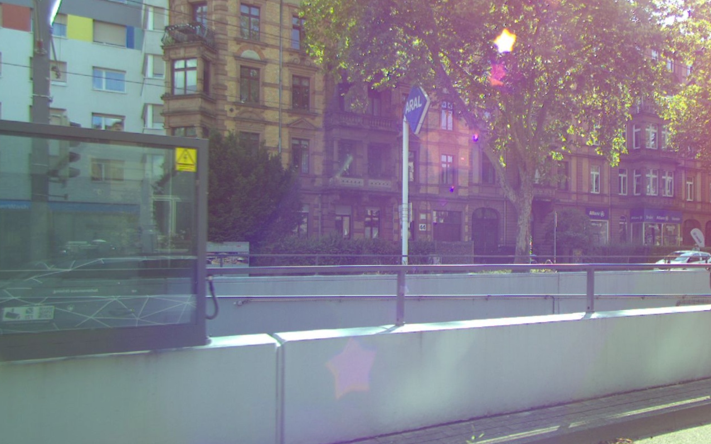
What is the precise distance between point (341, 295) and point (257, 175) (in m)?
14.6

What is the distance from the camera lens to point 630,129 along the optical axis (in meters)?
43.8

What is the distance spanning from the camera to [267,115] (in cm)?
3203

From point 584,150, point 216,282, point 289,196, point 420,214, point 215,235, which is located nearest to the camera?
point 216,282

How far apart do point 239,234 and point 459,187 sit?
57.0 ft

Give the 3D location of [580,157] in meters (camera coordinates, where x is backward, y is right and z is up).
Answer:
(-41.85, 17.85, 4.94)

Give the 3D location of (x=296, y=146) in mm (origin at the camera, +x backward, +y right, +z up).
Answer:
(-32939, -3341, 4198)

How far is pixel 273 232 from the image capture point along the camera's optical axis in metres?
26.1

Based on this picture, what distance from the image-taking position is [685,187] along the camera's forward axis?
1864 inches

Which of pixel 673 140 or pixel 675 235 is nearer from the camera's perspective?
pixel 673 140

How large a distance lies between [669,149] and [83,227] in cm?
5030

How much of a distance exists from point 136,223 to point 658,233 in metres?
48.0

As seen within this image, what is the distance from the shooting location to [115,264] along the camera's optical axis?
3.24 metres

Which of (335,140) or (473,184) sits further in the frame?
(473,184)

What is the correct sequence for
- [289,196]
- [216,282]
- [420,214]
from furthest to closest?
[420,214] > [289,196] > [216,282]

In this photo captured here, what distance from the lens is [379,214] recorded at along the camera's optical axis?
34.5 meters

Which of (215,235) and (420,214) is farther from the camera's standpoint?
(420,214)

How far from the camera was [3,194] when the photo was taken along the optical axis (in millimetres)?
3025

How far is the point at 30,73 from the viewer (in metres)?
10.2

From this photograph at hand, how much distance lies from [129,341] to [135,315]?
0.46m

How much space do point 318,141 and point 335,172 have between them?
2.35m

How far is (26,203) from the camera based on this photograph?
308 centimetres

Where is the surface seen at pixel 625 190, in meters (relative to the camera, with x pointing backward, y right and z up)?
(-43.38, 22.44, 2.52)
